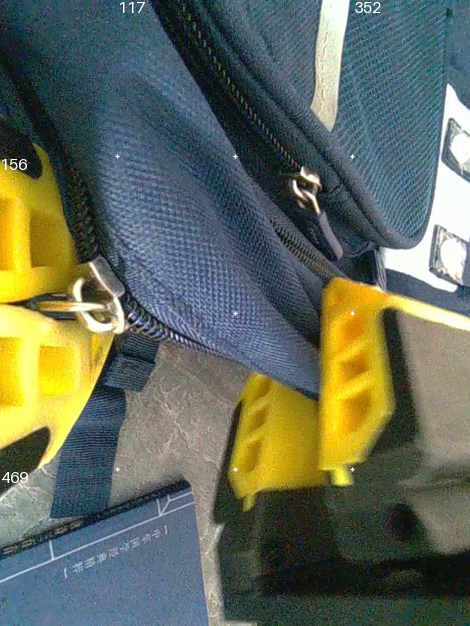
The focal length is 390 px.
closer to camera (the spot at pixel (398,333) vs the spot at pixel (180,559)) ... the spot at pixel (398,333)
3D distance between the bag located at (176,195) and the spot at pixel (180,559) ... 19.6 cm
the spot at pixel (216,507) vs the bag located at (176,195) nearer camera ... the bag located at (176,195)
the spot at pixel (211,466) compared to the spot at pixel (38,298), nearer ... the spot at pixel (38,298)
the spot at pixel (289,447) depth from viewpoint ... 9.9 cm
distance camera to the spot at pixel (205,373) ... 20.6 cm
